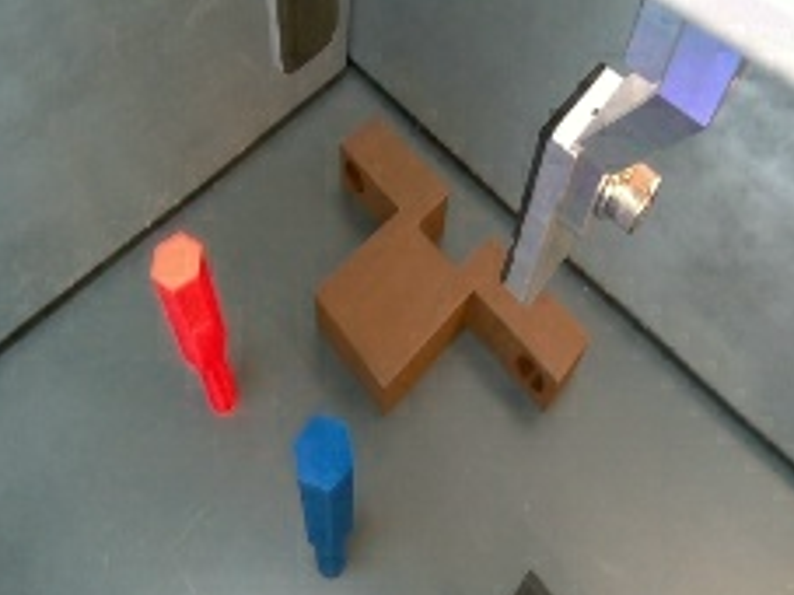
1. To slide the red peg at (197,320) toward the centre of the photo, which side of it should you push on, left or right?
left
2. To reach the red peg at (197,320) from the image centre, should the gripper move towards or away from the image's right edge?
away from
